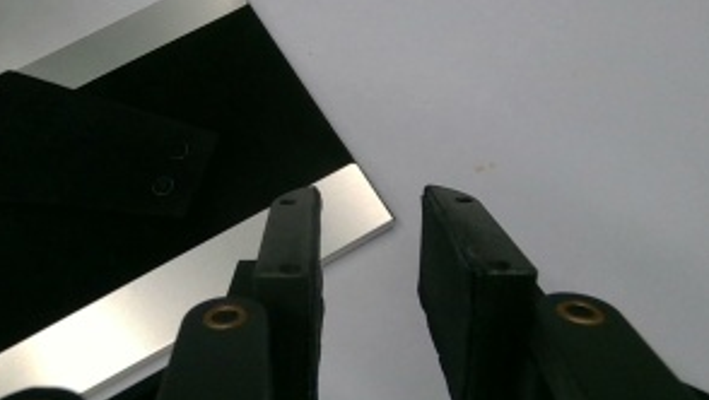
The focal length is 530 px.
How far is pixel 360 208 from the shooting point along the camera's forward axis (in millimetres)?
203

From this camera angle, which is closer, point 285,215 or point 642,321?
point 285,215

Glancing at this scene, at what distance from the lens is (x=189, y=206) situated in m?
0.207

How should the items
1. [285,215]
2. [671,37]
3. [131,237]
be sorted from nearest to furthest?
1. [285,215]
2. [131,237]
3. [671,37]

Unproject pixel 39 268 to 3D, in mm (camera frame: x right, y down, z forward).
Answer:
(-125, 27, 201)

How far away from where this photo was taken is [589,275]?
190 mm

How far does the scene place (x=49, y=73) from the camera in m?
0.243

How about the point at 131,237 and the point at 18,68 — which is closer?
the point at 131,237

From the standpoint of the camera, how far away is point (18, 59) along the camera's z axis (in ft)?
0.815

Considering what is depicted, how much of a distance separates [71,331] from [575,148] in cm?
20.5

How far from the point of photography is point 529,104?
0.219 meters

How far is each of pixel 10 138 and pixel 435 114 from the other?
0.187m

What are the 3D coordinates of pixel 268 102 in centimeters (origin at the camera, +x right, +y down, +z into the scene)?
(-3.7, -4.2, 22.5)

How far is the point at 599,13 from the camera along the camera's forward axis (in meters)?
0.236

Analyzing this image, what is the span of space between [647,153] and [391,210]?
0.102 metres

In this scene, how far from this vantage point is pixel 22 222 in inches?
8.24

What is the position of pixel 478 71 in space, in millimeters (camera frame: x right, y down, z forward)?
(53, -55, 227)

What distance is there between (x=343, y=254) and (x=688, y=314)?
12.0 centimetres

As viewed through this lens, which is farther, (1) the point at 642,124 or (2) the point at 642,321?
(1) the point at 642,124

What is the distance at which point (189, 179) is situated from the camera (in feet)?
0.695

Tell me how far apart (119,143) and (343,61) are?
0.104 meters

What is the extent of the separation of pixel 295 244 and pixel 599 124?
0.174 metres

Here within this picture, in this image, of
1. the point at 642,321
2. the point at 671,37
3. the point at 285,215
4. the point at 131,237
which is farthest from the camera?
the point at 671,37
